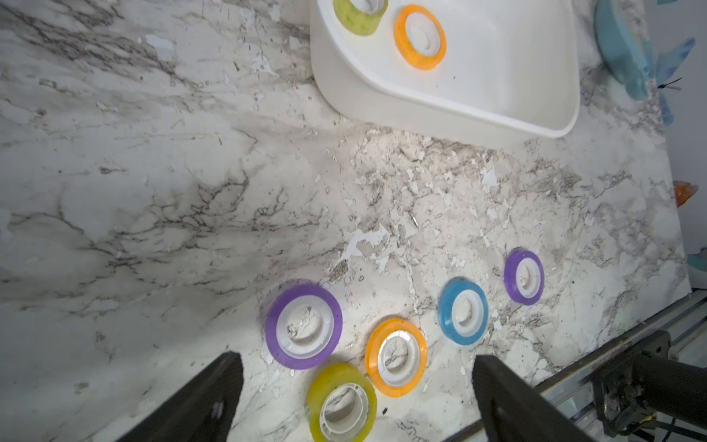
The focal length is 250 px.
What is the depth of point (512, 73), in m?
0.264
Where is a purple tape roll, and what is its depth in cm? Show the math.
Pixel: (303, 353)
Edge pixels: (265, 327), (341, 327)
Apparent size = 341 - 265 = 76 px
Actual size ≈ 5.2 cm
Distance = focal length · actual size / apparent size = 250 · 5.2 / 76 = 17.1 cm
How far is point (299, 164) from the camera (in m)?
0.188
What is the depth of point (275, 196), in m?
0.179
